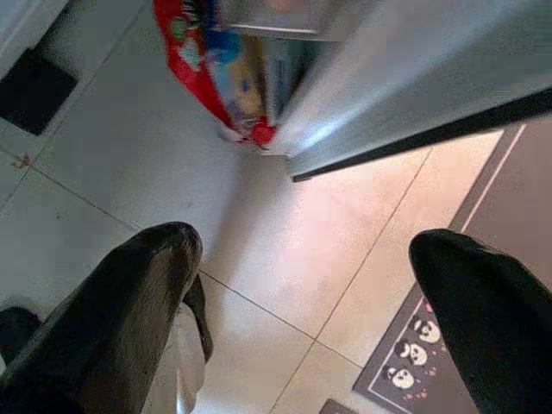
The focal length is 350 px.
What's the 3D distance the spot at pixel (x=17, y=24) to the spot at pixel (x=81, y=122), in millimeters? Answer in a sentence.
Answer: Measured in 3D, the distance from the spot at pixel (x=17, y=24) to the spot at pixel (x=81, y=122) is 174 millimeters.
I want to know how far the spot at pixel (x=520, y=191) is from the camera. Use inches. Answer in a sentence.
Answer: The camera sees the spot at pixel (x=520, y=191) at a depth of 28.2 inches.
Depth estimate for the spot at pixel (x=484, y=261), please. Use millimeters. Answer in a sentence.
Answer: The spot at pixel (x=484, y=261) appears at a camera distance of 76 millimeters.
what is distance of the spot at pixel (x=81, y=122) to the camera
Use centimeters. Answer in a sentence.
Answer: The spot at pixel (x=81, y=122) sits 61.2 centimeters from the camera.
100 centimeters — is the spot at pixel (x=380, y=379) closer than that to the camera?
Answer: Yes
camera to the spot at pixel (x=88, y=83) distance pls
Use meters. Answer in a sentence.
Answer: The distance from the camera to the spot at pixel (x=88, y=83) is 0.606 meters.
